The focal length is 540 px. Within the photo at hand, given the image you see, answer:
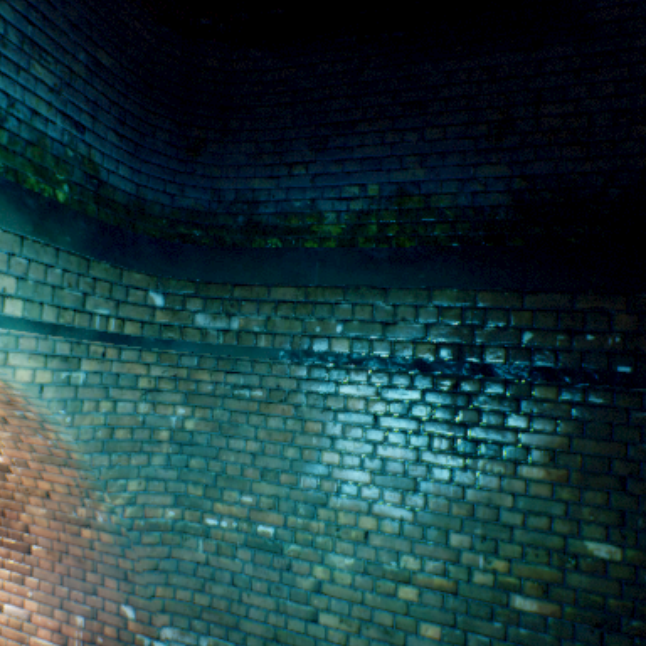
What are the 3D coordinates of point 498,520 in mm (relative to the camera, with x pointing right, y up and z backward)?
(1030, -1172, -3248)

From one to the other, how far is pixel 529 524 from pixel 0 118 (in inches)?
146

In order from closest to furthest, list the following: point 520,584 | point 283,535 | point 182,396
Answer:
point 520,584 < point 283,535 < point 182,396

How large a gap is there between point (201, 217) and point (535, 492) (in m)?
2.92

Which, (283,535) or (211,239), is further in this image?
(211,239)

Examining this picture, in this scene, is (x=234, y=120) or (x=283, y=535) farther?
(x=234, y=120)

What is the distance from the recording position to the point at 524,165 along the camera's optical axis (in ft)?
11.4

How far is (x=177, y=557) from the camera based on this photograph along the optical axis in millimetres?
3791

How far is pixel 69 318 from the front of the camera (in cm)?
330

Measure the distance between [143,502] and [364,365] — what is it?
1866 millimetres

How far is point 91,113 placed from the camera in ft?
11.2

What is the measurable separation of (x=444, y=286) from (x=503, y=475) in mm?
1199

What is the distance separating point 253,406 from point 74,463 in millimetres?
1281

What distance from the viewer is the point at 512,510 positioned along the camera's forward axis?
127 inches

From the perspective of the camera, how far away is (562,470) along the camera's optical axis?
3.18m

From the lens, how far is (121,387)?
3.70 metres

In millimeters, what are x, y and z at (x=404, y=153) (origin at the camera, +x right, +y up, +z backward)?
(539, 1142, -3719)

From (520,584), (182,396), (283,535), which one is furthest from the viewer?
(182,396)

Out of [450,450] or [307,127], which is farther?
[307,127]

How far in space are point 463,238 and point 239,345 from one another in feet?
5.59

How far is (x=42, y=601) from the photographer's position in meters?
4.07

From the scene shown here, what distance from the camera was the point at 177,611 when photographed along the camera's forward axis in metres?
3.74

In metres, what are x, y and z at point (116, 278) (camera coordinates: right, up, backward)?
(-1.44, 0.31, -3.66)
